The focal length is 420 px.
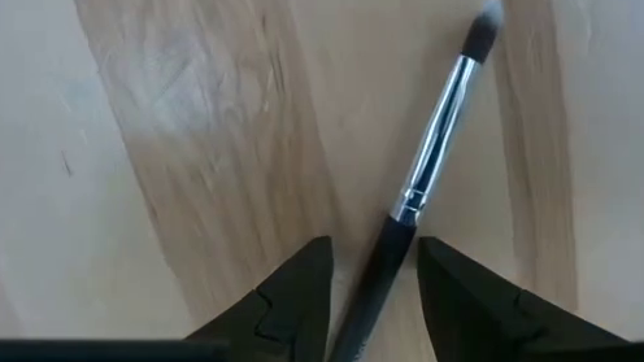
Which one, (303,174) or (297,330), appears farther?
(303,174)

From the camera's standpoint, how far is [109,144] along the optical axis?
0.335 ft

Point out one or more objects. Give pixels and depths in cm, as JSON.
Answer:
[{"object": "thin brush", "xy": [434, 142], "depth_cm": 10.1}]

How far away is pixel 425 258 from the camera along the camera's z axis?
0.10 meters

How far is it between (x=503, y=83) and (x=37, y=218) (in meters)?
0.12

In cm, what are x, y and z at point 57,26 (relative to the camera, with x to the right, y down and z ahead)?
(-5.9, -3.4, 9.5)

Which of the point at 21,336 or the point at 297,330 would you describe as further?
the point at 21,336

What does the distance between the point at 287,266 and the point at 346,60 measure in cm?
4.8

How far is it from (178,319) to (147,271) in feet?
0.05

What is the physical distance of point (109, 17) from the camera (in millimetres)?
95

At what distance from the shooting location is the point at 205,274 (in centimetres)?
11.1

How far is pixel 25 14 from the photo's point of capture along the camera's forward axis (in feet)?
0.31

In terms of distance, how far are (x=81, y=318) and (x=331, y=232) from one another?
71 mm

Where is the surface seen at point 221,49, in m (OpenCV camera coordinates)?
(-0.023, -0.030, 0.097)

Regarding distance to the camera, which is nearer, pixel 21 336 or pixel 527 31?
pixel 527 31

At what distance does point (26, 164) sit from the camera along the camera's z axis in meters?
0.10

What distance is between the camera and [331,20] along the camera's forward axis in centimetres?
9.5

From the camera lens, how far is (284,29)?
3.76 inches
